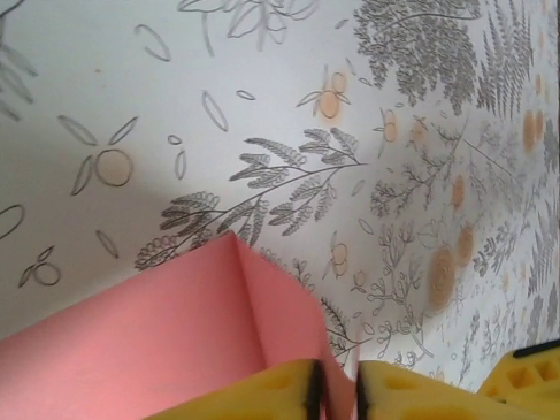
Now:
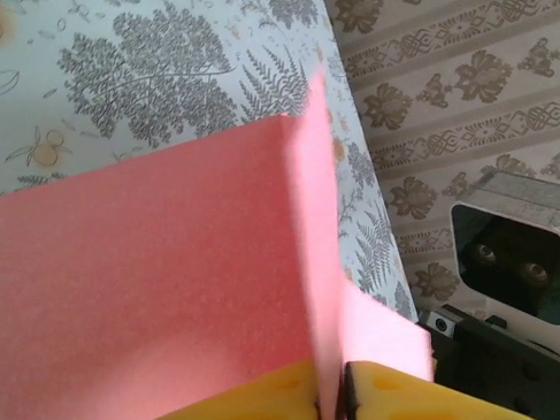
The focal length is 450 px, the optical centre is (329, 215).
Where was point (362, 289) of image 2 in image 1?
[530, 289]
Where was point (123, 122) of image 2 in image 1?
[393, 70]
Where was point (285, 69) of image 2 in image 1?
[517, 22]
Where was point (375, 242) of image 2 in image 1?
[546, 237]
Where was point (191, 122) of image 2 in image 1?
[442, 78]
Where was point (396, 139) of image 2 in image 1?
out of view
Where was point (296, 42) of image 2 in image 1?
out of view
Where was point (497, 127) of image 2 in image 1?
out of view
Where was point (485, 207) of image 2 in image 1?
moved
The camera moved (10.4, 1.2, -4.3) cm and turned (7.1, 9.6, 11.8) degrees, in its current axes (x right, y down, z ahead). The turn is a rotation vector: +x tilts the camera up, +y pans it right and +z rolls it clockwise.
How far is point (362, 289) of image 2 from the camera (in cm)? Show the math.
Same point in image 1: (530, 289)
Lens distortion: small
Corrected for the turn = (530, 289) rotated by (-7.1, -9.6, -11.8) degrees = (465, 307)
Disparity in x = 465 - 362 = 103 px
Pixels from centre = 465 - 329 = 136 px
Depth = (focal length * move right - pixels from centre * move ahead) / disparity = (450 * 10.4 - 136 * (-4.3)) / 103 = (4680 - (-584.8)) / 103 = 5264.8 / 103 = 51.1 cm
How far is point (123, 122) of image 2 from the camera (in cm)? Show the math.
Same point in image 1: (393, 70)
Lens distortion: small
Corrected for the turn = (393, 70) rotated by (-7.1, -9.6, -11.8) degrees = (293, 128)
Disparity in x = 293 - 123 = 170 px
Pixels from centre = 293 - 329 = -36 px
Depth = (focal length * move right - pixels from centre * move ahead) / disparity = (450 * 10.4 - (-36) * (-4.3)) / 170 = (4680 - 154.8) / 170 = 4525.2 / 170 = 26.6 cm
